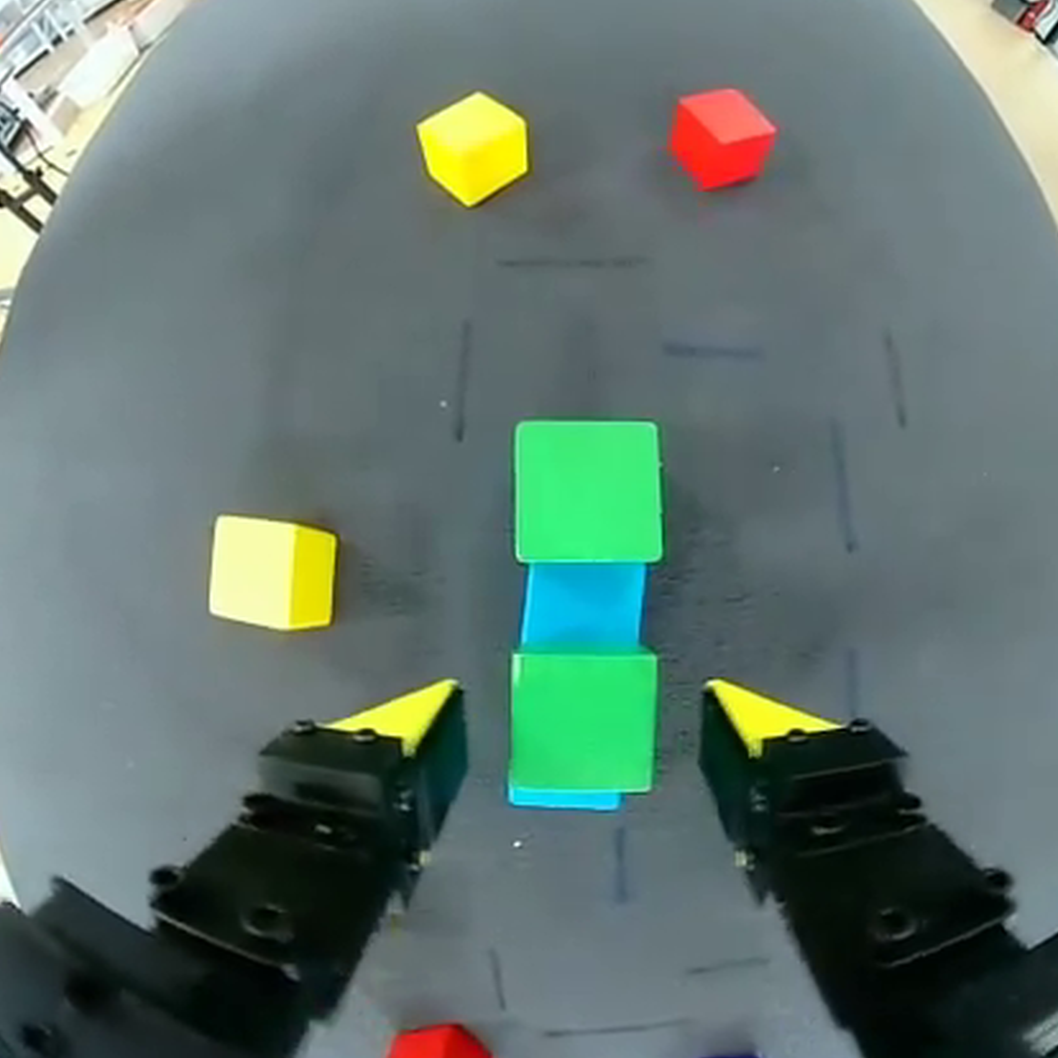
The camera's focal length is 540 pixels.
- How wide must the gripper open to fit around the green cube at 589,474? Reply in plain English.
- Edge to edge, the green cube at 589,474 spans 30 mm.
